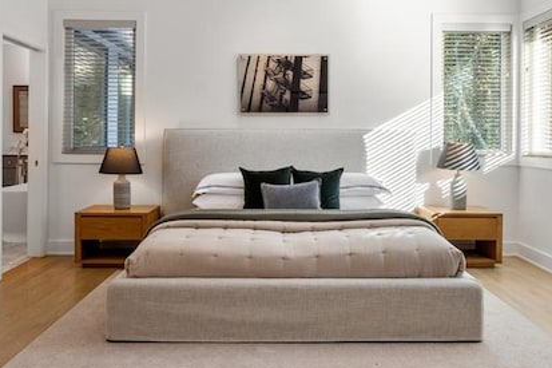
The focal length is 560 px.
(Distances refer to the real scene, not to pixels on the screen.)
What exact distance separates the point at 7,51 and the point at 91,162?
3467 mm

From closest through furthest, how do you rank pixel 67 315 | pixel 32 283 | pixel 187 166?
pixel 67 315 < pixel 32 283 < pixel 187 166

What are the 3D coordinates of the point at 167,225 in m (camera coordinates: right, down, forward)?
(-0.65, 0.24, 3.40)

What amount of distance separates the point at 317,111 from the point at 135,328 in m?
2.79

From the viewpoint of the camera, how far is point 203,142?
4.92 metres

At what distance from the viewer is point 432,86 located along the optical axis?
16.4 feet

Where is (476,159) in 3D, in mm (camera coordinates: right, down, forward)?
(1723, -208, 4733)

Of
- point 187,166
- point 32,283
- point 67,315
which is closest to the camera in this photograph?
point 67,315

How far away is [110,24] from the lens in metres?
5.03

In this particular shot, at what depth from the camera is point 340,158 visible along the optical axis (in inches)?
194

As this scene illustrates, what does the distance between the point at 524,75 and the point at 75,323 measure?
164 inches

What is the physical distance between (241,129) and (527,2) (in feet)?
9.19

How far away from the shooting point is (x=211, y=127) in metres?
5.04

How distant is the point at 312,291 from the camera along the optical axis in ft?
9.22

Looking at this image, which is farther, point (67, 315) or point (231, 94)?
point (231, 94)

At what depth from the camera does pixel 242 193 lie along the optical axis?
451 cm

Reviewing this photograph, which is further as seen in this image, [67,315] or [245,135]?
[245,135]

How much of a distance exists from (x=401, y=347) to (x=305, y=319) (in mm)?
488

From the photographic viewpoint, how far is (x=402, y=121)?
5.04m

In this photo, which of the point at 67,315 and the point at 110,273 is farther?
the point at 110,273

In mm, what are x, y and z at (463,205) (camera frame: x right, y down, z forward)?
(1607, 181, 4760)

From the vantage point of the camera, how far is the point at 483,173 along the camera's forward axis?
5082 millimetres

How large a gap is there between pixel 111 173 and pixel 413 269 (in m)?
2.80
